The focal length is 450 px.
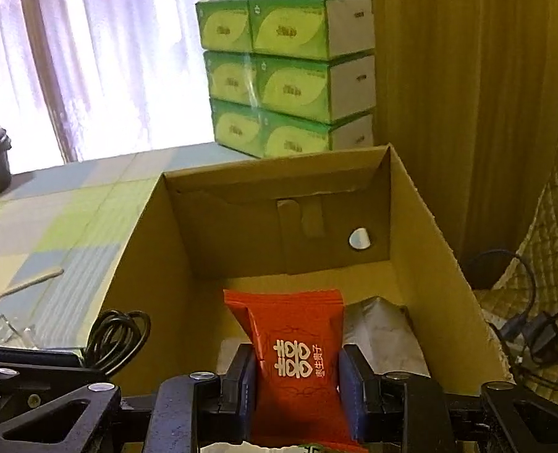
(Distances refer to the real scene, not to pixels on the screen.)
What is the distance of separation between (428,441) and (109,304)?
9.75 inches

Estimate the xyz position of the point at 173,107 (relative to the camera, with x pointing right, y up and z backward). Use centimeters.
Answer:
(-39.1, 44.1, -165.3)

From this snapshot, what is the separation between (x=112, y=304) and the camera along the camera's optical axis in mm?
279

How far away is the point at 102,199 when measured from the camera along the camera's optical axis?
26.62 inches

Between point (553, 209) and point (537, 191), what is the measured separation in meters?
0.157

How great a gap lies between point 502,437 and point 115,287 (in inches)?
10.52

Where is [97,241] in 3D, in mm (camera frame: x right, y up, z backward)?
(-239, -19, -579)

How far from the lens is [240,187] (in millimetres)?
423

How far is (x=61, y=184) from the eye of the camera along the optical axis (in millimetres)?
749

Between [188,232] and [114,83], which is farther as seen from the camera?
[114,83]

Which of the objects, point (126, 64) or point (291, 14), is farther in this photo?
point (126, 64)

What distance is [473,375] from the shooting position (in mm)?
231

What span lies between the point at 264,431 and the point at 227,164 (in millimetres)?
312

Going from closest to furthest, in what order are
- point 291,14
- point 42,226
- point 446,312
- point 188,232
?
point 446,312
point 188,232
point 291,14
point 42,226

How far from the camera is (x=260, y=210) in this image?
0.436m

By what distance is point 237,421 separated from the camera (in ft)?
0.317

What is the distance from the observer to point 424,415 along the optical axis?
7.8cm

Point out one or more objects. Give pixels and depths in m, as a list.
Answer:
- red packet (297, 361): 0.139 m
